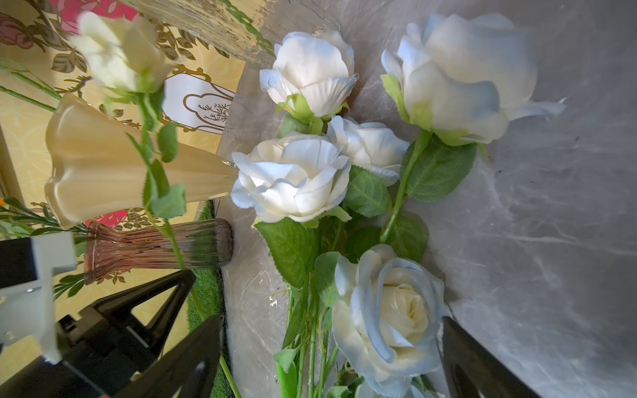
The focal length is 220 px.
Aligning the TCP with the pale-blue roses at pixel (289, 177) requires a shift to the left.
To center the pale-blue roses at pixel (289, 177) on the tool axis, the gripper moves 0.024 metres left and 0.035 metres up.
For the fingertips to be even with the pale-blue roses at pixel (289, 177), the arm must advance 0.072 metres.
